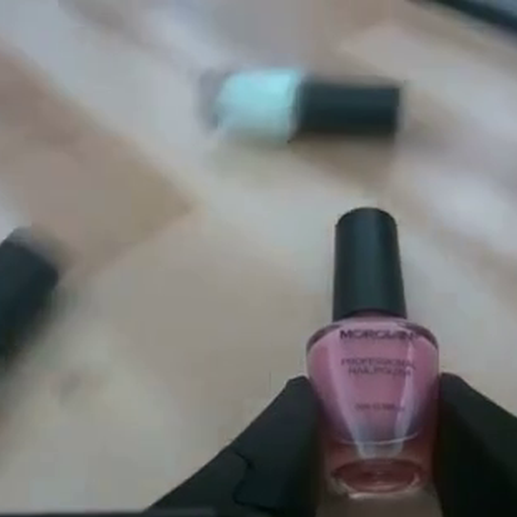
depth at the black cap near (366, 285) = 0.11 m.
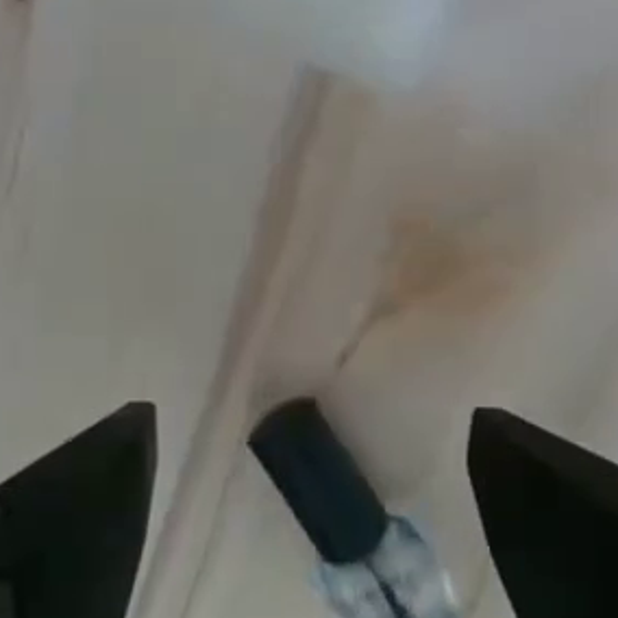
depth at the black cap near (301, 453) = 0.14 m.
